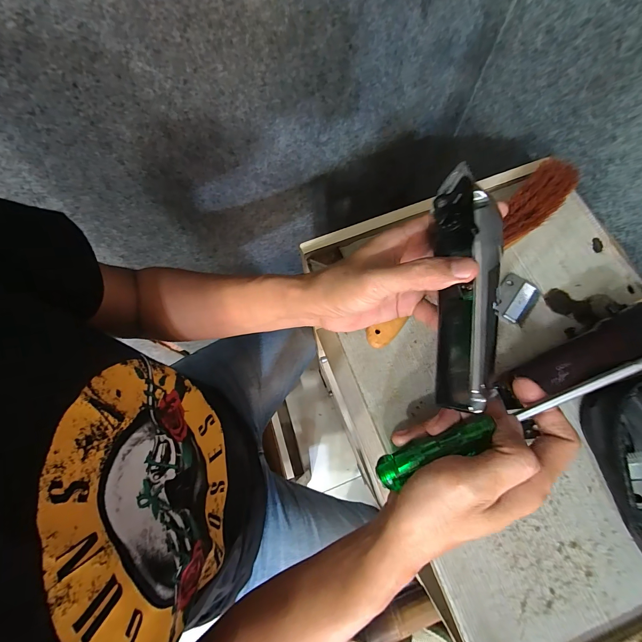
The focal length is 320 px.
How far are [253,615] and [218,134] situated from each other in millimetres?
545

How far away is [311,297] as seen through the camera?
0.260 m

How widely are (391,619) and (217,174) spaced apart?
2.881ft

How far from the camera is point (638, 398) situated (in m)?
0.264

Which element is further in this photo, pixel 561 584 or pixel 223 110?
pixel 223 110

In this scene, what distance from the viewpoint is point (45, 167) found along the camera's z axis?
1.264 ft

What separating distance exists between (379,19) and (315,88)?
10.3 cm

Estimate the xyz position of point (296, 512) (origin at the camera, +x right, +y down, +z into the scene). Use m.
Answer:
(-0.044, 0.339, 0.561)

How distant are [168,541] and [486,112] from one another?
64.7 centimetres

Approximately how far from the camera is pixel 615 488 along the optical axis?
247 mm

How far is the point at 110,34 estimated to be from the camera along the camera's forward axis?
302mm

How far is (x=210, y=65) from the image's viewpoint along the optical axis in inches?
13.94

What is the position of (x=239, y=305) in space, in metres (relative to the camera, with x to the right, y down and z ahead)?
(-0.082, -0.016, 0.318)

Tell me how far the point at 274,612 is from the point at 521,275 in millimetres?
386

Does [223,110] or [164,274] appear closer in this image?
[164,274]

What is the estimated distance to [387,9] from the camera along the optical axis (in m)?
0.374

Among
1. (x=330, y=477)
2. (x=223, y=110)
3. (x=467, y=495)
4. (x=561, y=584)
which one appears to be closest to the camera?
(x=467, y=495)

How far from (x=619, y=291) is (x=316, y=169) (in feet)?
1.501

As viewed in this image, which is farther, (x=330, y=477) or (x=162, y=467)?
(x=330, y=477)

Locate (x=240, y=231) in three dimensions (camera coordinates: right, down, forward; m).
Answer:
(-0.161, -0.180, 0.634)

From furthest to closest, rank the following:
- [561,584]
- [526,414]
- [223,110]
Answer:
[223,110]
[561,584]
[526,414]

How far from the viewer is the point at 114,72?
328mm

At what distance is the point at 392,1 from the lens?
1.207 ft
